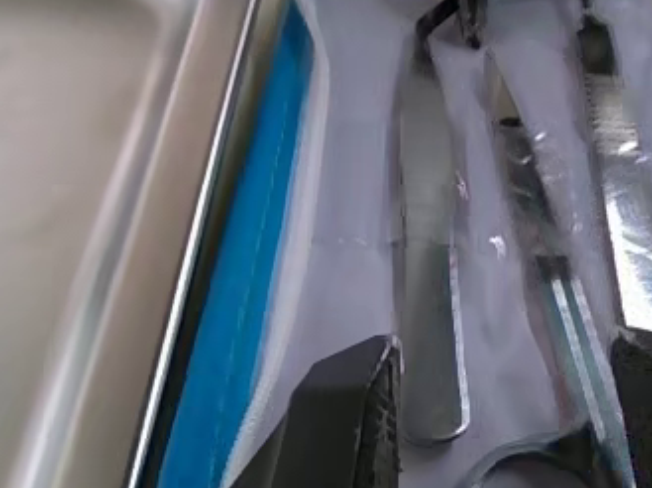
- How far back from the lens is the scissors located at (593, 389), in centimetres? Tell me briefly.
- Its depth is about 11.8cm.
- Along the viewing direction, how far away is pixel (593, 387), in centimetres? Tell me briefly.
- I'd estimate 11.9cm.
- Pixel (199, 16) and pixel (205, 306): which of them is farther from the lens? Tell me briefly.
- I'd go with pixel (199, 16).
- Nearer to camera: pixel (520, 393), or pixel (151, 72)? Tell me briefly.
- Closer: pixel (520, 393)
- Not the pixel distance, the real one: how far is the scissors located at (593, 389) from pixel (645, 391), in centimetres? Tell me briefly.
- ~3.7cm
